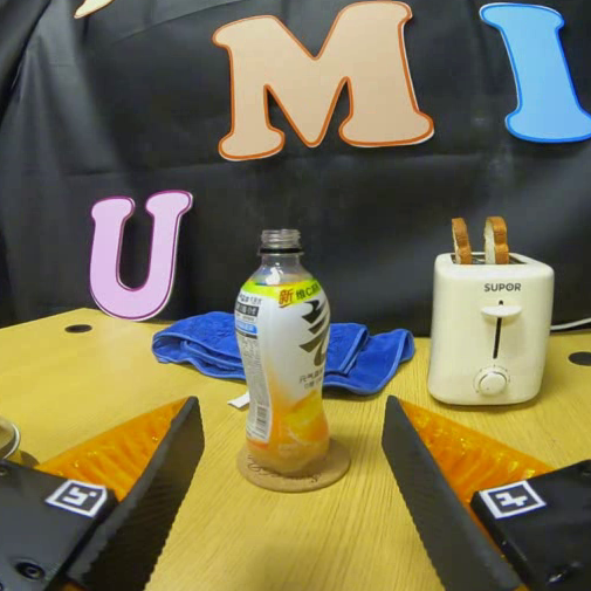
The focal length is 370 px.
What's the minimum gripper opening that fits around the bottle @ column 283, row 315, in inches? approx. 2.0 inches
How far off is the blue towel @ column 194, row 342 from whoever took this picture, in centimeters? approx. 46.4 centimeters
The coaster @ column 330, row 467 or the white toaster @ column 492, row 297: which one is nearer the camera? the coaster
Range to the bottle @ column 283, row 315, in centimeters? approx. 20.6 centimeters
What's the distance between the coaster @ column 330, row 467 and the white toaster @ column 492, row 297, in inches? approx. 8.2 inches
